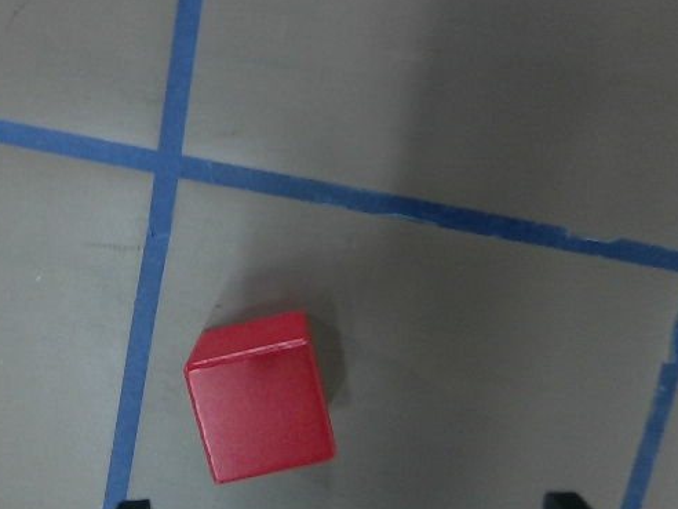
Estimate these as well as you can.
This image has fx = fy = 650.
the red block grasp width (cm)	4
